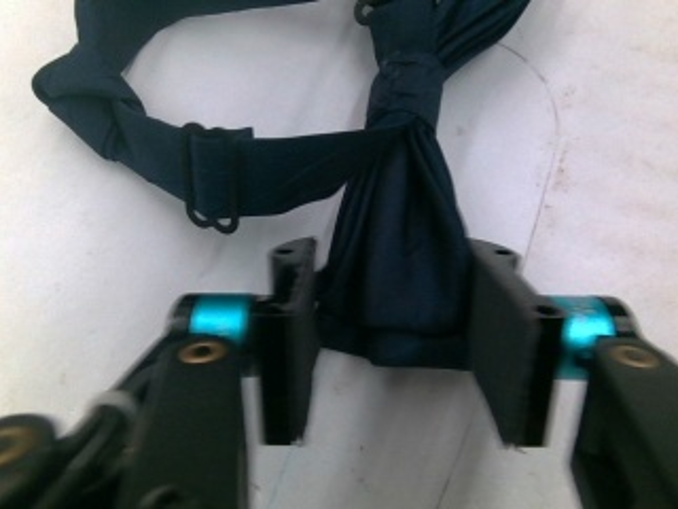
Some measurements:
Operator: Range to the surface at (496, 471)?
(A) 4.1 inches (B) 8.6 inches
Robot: A
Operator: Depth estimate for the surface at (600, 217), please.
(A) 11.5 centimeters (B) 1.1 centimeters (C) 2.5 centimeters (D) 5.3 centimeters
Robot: A
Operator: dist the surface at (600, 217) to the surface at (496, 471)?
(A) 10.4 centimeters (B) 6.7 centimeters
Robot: B
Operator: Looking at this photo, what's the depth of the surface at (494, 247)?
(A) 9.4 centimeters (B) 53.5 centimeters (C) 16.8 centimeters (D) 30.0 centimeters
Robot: A
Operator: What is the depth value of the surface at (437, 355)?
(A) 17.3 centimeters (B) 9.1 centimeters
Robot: B
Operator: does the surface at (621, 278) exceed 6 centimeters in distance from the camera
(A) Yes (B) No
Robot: A
